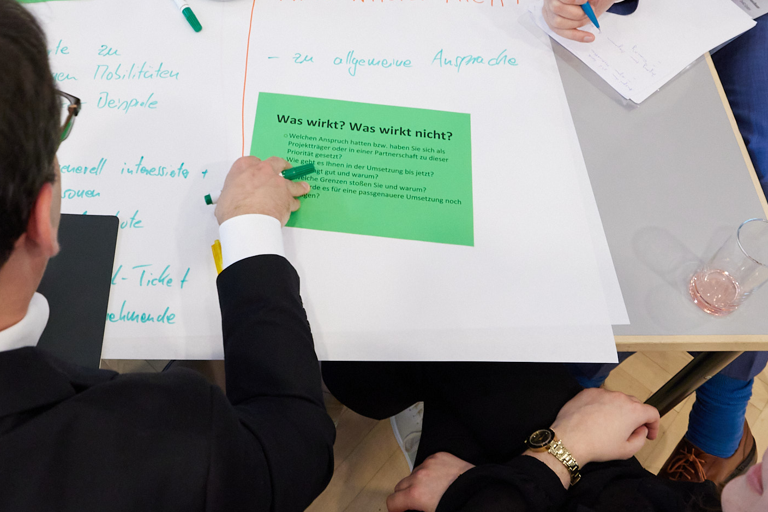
Longest visible extent of the green instruction card at (375,166)? Tell me briefly.
=> That's around 0.27 meters.
